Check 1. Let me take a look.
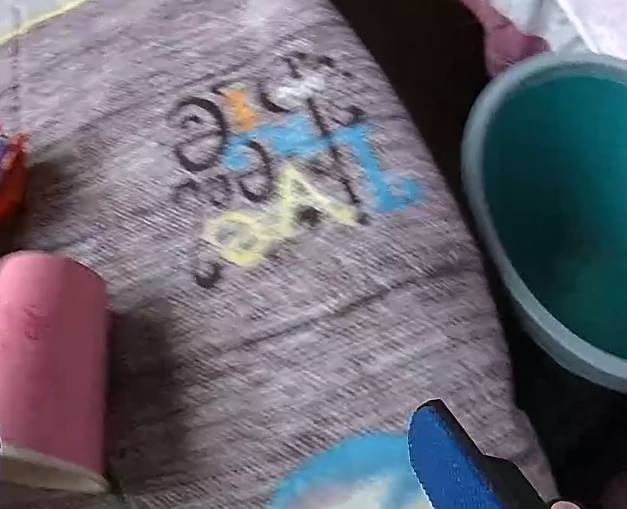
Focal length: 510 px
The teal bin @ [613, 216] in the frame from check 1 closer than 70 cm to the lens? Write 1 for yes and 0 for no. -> 1
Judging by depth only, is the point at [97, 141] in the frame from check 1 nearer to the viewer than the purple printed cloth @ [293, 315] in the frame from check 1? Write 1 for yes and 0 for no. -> 0
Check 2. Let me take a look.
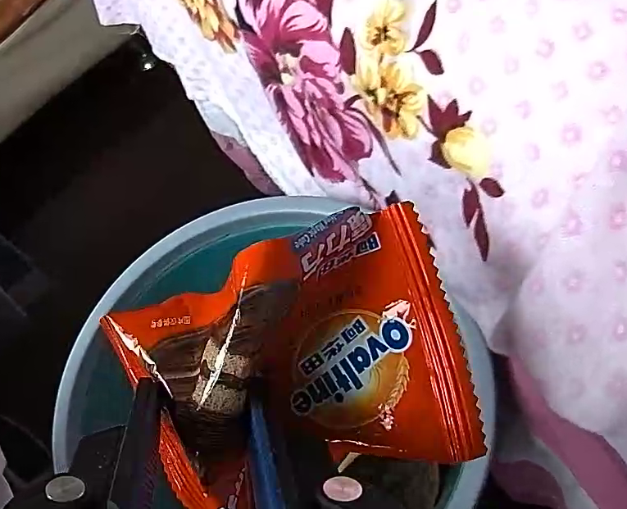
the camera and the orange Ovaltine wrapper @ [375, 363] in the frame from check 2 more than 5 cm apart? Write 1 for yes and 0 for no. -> 1
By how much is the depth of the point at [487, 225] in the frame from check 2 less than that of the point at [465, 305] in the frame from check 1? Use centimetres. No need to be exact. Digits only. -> 4
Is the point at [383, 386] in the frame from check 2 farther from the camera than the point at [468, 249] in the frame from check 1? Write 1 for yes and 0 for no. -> 0
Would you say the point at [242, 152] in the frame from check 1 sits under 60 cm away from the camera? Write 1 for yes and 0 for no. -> 1
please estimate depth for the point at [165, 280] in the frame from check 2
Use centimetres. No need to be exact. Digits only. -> 30
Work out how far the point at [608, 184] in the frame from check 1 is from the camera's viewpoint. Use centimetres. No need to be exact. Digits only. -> 39
